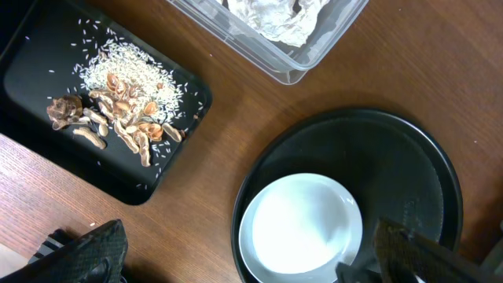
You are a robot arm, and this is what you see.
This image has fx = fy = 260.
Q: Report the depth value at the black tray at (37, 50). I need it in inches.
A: 12.9 in
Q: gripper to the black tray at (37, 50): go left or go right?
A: left
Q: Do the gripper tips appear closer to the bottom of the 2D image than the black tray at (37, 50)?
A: yes
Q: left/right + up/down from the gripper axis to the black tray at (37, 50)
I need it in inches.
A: left 11.0 in, then up 1.4 in
